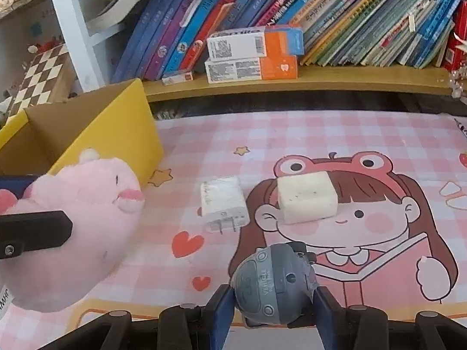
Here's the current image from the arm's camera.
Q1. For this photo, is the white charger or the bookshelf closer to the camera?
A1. the white charger

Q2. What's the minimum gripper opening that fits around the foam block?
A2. 5.6 cm

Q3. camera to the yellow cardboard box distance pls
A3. 31.6 cm

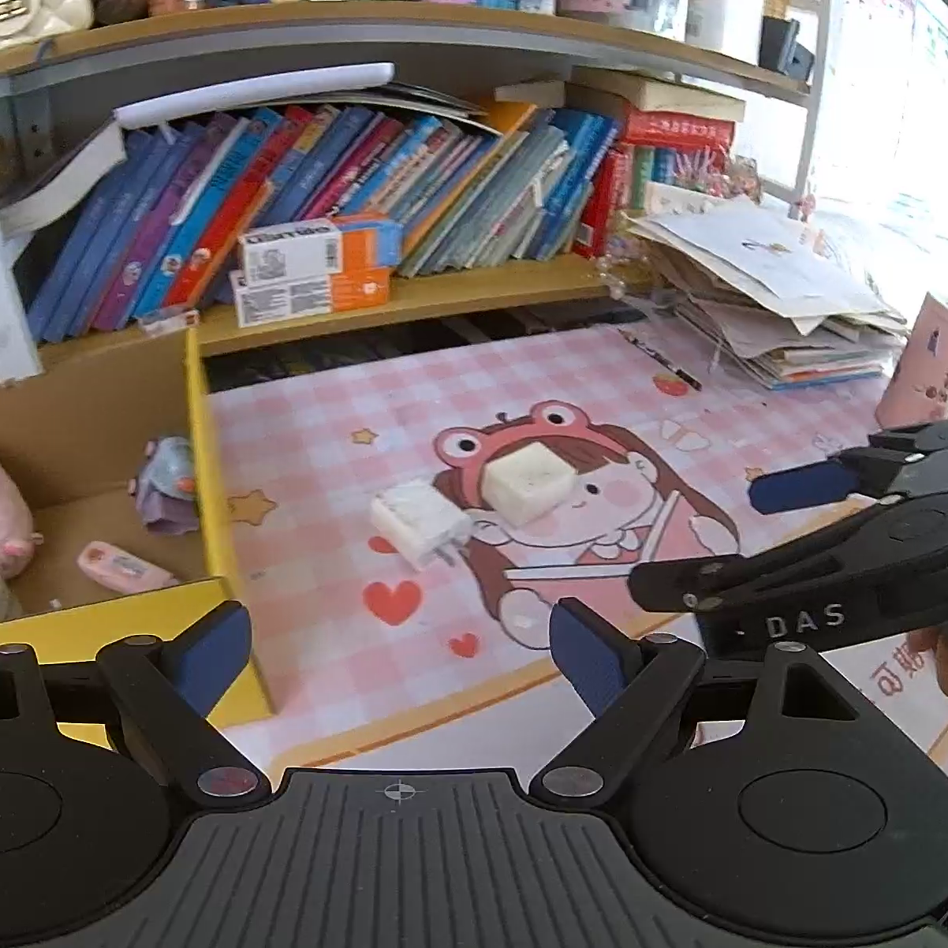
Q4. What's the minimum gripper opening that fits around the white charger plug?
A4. 4.5 cm

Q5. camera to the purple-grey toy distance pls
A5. 35.1 cm

